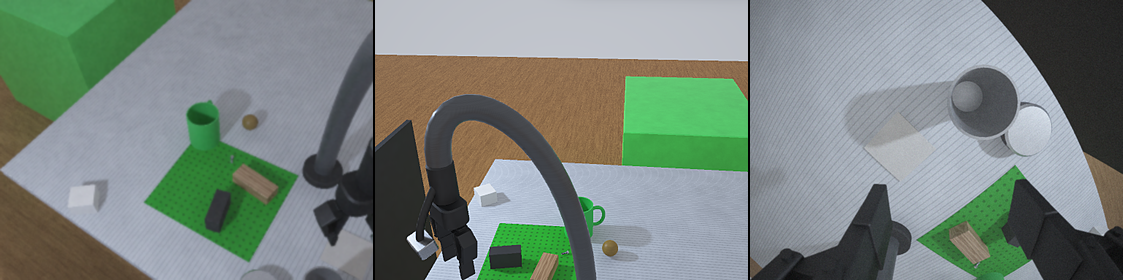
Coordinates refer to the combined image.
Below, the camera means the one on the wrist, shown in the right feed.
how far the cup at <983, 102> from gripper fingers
0.220 m
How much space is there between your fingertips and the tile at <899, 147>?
0.229 m
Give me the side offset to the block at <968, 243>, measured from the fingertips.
0.061 m to the right
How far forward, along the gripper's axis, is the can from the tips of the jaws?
0.181 m
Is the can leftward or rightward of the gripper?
right
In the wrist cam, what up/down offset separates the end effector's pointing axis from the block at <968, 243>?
0.222 m down
